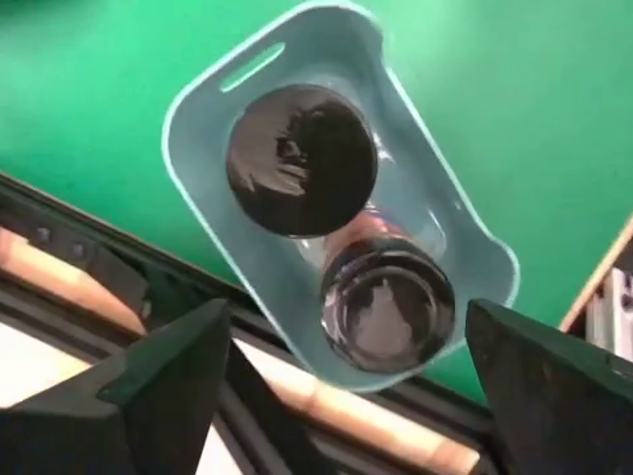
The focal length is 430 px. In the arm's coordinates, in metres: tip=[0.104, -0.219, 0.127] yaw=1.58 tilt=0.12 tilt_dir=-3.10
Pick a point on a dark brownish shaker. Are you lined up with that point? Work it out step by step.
Dark brownish shaker: at (388, 290)
Spot straight below the gripper: (343, 280)
Gap right in the image: about 0.015 m
Gap up in the image: about -0.003 m
Image right, in the arm's axes = (cos(yaw), sin(yaw)) = (cos(1.58), sin(1.58)) = (-0.009, 1.000)
Image up, in the arm's axes = (-sin(yaw), cos(yaw)) = (-1.000, -0.009)
Move = gap right * image right + gap up * image up = 0.015 * (-0.009, 1.000) + (-0.003) * (-1.000, -0.009) = (0.003, 0.015) m
New position = tip + move = (0.104, -0.219) + (0.003, 0.015) = (0.107, -0.204) m
Length of the move = sqrt(0.003^2 + 0.015^2) = 0.015 m
Lined up (within 0.02 m)? 0.015 < 0.02, so yes
